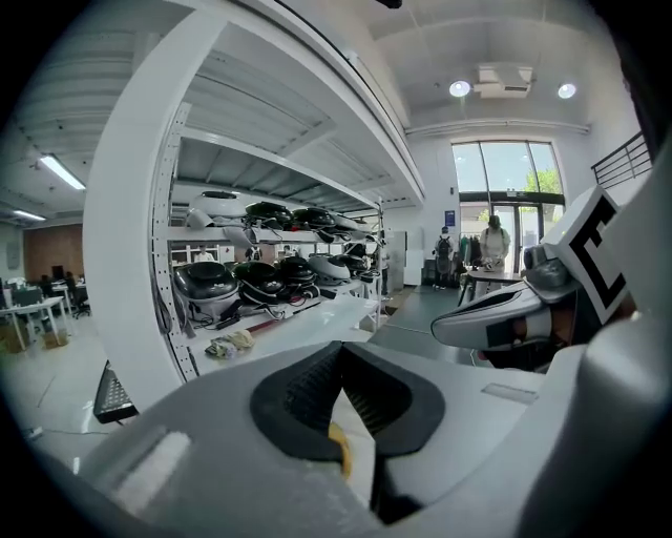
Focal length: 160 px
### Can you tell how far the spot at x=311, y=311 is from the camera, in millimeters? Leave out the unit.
1718

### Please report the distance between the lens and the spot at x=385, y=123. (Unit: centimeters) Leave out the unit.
146.8

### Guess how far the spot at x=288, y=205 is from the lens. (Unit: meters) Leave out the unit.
1.441

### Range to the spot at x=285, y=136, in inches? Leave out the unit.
65.6

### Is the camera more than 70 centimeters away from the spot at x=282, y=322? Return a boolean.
true

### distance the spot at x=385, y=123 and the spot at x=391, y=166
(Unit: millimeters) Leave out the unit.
667

